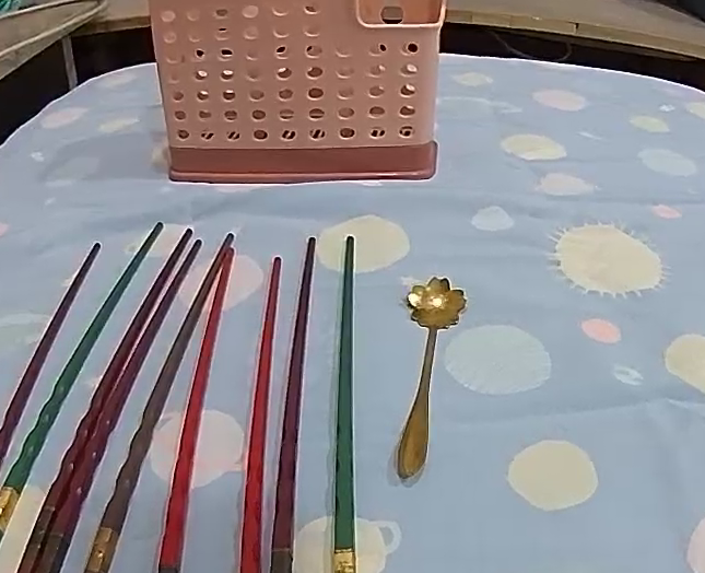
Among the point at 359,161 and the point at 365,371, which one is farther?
the point at 359,161

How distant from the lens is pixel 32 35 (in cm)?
65.7

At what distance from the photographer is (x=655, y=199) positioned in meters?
0.420

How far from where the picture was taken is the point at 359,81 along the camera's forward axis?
0.411 meters

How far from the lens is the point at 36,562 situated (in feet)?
0.758

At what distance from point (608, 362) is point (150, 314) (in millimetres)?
233

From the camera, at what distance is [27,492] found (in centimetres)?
26.3

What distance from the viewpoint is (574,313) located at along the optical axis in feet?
1.084

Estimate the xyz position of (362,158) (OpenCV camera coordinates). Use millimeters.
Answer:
(5, -85, 443)

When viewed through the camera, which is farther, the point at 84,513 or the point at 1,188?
the point at 1,188

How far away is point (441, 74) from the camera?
61.7 centimetres

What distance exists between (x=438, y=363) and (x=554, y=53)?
561 millimetres

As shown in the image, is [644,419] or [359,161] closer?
[644,419]

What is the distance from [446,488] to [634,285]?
0.169 metres

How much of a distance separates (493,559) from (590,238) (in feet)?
0.726

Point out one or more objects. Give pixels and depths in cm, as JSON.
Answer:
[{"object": "blue spotted tablecloth", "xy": [692, 288], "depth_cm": 34.3}, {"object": "pink perforated utensil holder", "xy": [298, 69], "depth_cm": 40.8}, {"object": "small gold spoon", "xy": [426, 375], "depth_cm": 30.2}]

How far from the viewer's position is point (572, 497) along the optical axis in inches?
9.56

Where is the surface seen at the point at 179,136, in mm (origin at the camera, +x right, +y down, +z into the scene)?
(-121, -106, 454)
